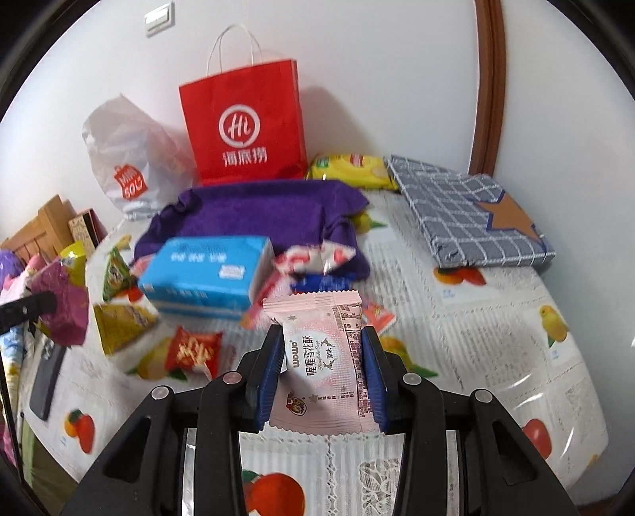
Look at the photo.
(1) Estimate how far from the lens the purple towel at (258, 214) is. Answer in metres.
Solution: I'd estimate 0.413 metres.
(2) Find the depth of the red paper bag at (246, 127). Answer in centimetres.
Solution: 37.9 centimetres or so.
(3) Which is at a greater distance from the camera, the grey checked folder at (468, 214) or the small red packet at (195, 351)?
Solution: I'd go with the grey checked folder.
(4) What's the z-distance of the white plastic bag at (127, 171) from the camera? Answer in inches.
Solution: I'd estimate 14.6 inches.
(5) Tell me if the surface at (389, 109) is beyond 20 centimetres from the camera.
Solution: yes
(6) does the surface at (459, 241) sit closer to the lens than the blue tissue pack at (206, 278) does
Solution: no
